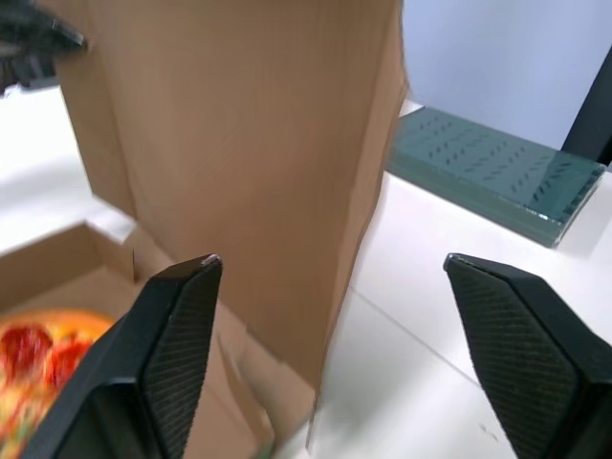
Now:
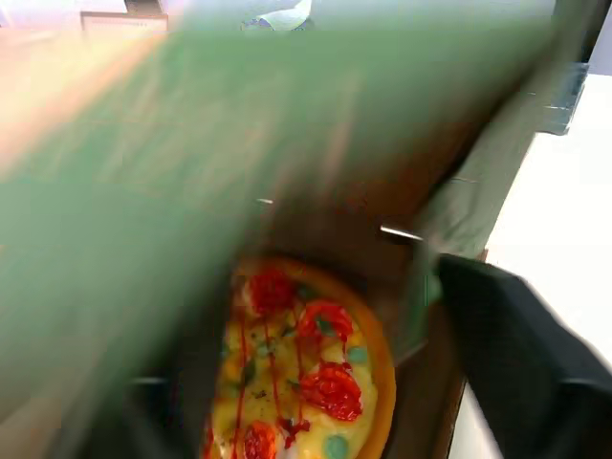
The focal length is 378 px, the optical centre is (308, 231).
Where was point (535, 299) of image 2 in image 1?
on the gripper
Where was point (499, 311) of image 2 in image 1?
on the gripper
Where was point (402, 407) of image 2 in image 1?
out of view
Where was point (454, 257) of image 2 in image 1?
on the gripper
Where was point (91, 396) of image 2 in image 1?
out of view
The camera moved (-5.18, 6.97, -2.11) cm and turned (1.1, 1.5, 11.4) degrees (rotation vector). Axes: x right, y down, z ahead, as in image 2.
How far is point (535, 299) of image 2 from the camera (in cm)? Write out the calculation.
Same point in image 1: it moves with the camera, so can't triangulate
Depth by eye ≈ 7.3 cm
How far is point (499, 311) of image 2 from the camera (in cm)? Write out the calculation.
Same point in image 1: it moves with the camera, so can't triangulate
Depth by eye ≈ 7.2 cm
